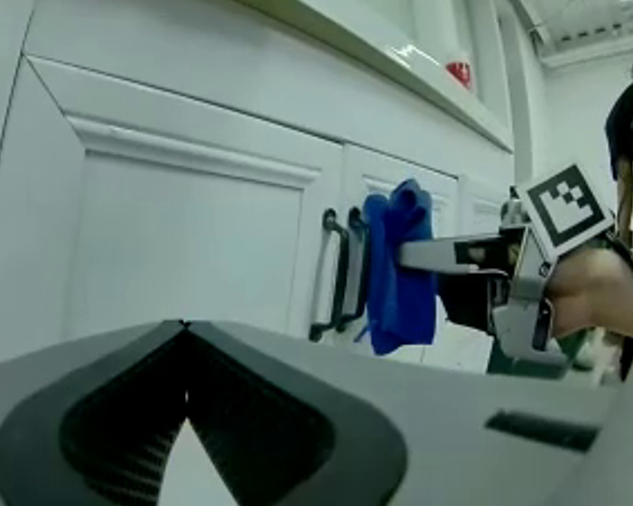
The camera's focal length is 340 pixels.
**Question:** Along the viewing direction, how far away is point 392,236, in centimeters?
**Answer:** roughly 36 cm

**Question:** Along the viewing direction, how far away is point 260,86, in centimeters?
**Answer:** roughly 25 cm

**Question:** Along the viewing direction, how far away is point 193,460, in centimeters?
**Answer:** roughly 27 cm

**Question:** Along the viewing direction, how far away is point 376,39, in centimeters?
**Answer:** roughly 32 cm

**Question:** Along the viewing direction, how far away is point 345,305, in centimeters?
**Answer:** roughly 36 cm

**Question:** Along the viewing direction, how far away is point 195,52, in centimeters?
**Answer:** roughly 20 cm

